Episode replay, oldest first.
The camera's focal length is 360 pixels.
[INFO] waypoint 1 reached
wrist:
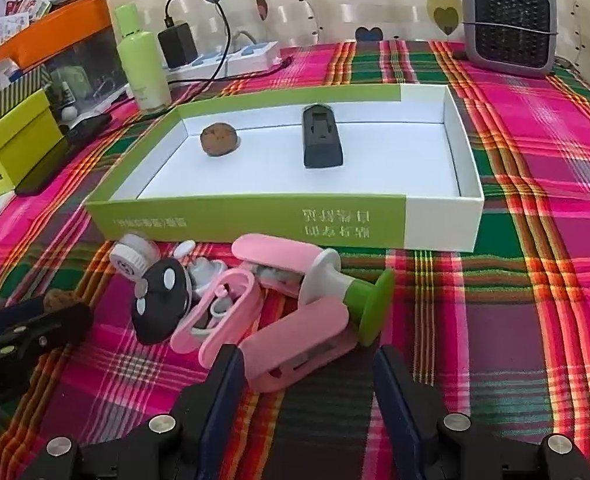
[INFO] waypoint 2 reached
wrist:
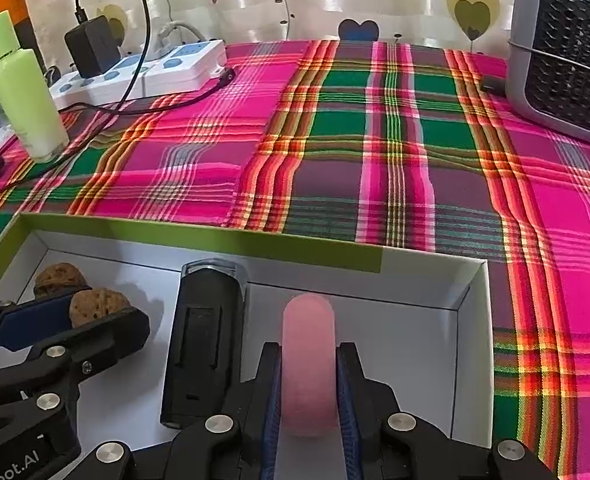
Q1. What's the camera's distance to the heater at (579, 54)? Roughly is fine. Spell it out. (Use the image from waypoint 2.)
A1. sixteen centimetres

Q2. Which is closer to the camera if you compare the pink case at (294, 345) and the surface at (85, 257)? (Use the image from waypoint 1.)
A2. the pink case at (294, 345)

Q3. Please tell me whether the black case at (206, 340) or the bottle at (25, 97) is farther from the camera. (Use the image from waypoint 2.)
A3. the bottle

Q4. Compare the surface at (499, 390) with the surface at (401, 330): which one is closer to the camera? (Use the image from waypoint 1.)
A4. the surface at (499, 390)

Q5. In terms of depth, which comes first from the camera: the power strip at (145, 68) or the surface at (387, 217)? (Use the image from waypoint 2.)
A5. the surface at (387, 217)

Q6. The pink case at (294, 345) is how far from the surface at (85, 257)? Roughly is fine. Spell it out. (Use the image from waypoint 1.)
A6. nineteen centimetres

